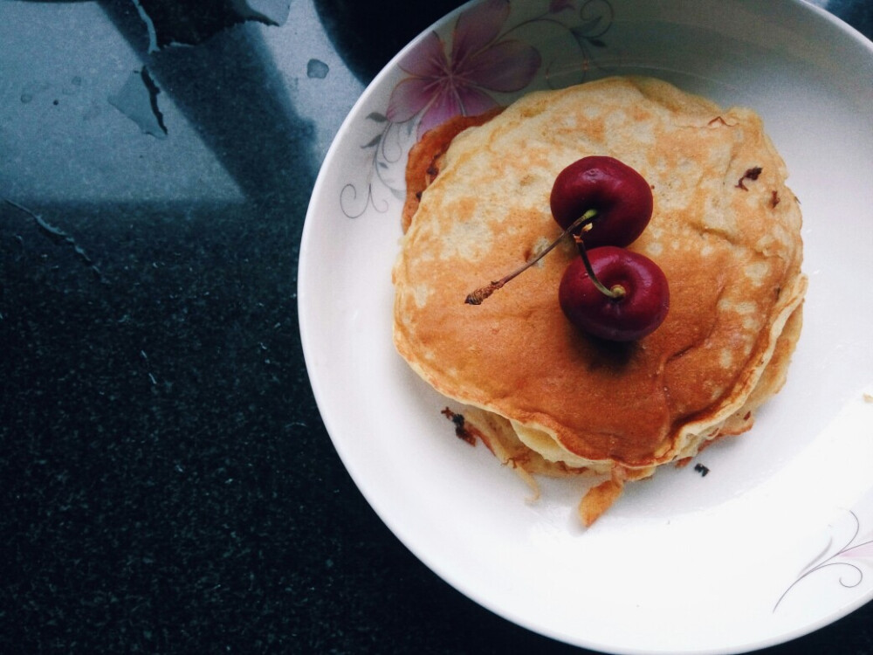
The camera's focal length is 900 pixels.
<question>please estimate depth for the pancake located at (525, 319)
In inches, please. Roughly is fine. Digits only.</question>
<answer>9</answer>
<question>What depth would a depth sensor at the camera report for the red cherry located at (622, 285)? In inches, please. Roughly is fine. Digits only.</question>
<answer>8</answer>
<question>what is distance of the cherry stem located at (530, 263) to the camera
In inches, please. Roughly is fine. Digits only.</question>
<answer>8</answer>
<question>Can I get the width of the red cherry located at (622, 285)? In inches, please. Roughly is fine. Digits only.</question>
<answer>1</answer>
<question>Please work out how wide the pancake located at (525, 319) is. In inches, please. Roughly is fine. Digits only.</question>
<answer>4</answer>
